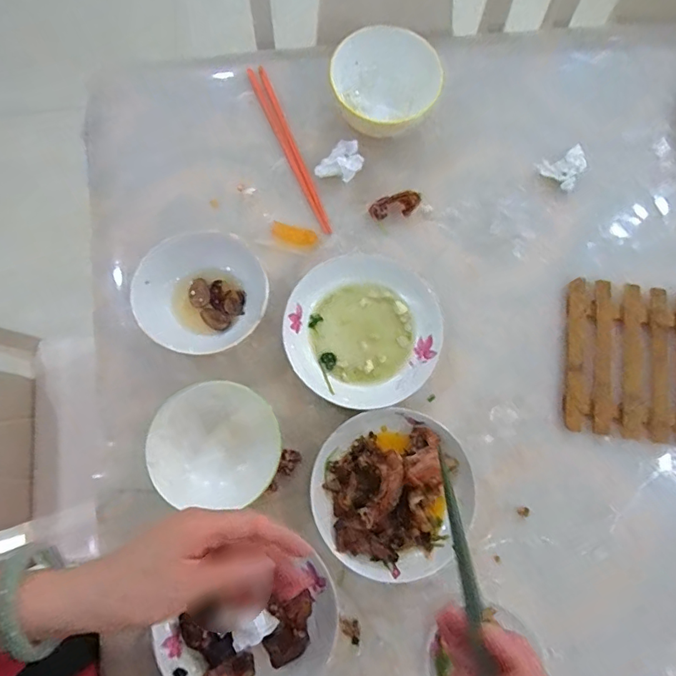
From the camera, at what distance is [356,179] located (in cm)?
59.7

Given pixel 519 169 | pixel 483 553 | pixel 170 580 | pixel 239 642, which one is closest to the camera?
pixel 170 580

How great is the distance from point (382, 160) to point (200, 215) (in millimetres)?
228

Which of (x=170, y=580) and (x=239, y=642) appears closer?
(x=170, y=580)

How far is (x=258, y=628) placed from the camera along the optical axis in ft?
1.50

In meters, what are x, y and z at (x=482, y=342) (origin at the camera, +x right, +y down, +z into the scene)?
(0.167, 0.005, 0.565)

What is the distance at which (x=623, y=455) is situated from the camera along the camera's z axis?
0.54m

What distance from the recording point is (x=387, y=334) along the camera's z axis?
1.804 feet

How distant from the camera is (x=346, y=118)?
1.930ft

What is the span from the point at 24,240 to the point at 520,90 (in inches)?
52.86

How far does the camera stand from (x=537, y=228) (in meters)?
0.60

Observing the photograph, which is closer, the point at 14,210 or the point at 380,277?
the point at 380,277

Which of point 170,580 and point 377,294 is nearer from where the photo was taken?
point 170,580

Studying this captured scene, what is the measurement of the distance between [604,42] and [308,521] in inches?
28.11

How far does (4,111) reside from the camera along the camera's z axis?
4.781 feet

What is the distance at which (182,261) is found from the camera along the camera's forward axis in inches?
20.29

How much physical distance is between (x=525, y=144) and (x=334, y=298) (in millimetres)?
326

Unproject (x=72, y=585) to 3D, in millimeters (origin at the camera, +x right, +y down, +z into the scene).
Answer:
(-160, 149, 296)

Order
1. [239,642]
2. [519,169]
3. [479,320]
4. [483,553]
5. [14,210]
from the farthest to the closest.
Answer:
[14,210], [519,169], [479,320], [483,553], [239,642]

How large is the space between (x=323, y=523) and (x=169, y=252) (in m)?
0.32

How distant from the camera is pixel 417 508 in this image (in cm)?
49.5

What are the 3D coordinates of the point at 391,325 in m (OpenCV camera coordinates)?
(0.060, -0.014, 0.552)

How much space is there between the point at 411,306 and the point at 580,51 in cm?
42.6
